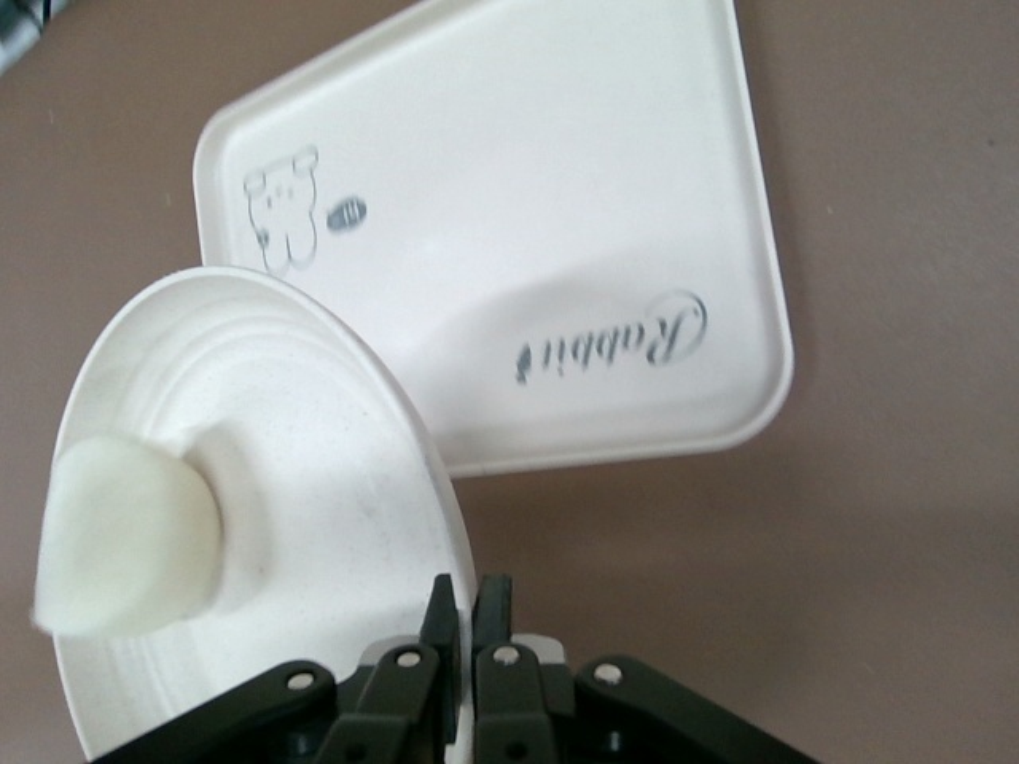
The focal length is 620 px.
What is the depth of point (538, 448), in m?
0.27
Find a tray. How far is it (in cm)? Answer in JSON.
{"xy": [524, 207], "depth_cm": 27.8}
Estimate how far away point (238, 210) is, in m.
0.36
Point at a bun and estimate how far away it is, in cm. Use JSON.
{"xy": [126, 540], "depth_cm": 21.6}
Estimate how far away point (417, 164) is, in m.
0.30
